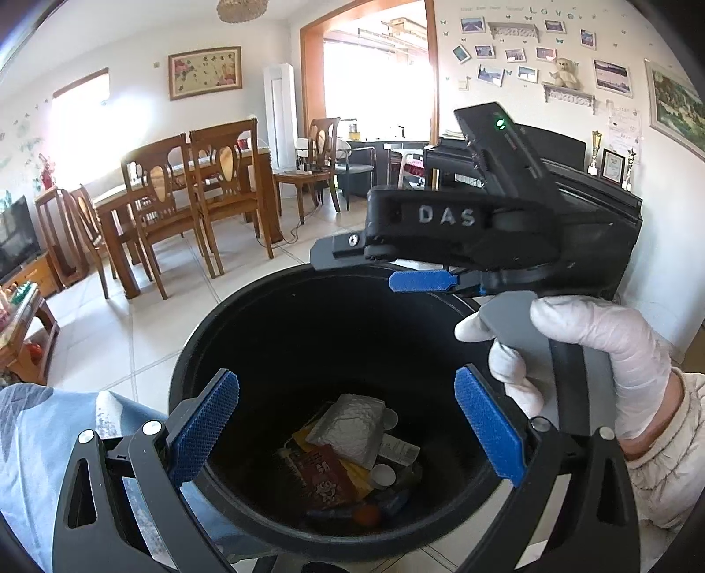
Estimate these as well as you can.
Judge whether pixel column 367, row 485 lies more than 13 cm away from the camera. Yes
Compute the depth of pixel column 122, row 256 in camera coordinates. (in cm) 156.5 cm
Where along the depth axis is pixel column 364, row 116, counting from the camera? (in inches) 152.5 in
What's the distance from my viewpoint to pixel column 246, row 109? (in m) 3.003 m
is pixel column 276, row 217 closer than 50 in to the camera No
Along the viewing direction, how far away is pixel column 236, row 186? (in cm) 179.0 cm
